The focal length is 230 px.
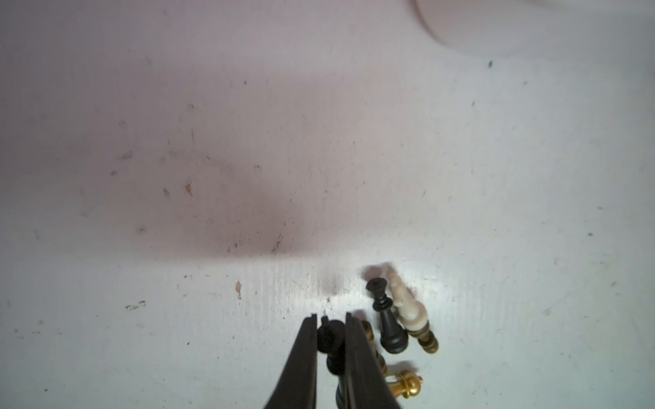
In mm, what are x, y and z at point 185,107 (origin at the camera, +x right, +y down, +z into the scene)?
(-78, -47, 124)

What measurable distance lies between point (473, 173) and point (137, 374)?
0.239m

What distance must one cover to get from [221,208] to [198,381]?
0.347 ft

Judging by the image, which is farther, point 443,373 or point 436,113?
point 443,373

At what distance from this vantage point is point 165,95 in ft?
0.403

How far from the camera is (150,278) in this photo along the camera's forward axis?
13.4 cm

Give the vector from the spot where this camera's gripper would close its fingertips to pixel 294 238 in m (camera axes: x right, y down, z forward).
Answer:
(-0.021, -0.029, 0.044)

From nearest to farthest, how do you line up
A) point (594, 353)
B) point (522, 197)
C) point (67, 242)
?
1. point (67, 242)
2. point (522, 197)
3. point (594, 353)

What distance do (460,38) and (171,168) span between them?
17.7 centimetres

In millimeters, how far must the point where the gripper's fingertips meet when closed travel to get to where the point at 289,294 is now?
54

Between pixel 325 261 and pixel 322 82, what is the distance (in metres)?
0.099

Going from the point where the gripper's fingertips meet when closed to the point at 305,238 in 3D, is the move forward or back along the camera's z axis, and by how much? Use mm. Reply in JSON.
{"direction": "forward", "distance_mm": 45}

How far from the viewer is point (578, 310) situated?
168 millimetres

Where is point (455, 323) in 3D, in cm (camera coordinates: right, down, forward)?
(8.8, 8.0, 15.9)

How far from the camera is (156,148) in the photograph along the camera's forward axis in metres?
0.126

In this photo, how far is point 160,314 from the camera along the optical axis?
137 mm

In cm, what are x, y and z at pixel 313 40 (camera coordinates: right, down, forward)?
(-0.9, -8.3, 12.6)

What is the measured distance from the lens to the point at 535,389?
174 mm

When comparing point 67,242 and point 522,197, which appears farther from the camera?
point 522,197

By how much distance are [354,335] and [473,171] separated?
121 millimetres

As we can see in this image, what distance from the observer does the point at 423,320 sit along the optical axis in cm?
13.8

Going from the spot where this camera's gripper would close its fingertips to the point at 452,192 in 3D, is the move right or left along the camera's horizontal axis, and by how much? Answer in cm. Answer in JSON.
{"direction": "right", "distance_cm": 7.8}

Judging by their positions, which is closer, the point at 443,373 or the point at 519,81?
the point at 519,81

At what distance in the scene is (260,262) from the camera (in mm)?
139

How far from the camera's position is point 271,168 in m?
0.133

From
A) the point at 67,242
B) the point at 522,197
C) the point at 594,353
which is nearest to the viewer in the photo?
the point at 67,242

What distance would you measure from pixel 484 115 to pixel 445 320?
0.128 m
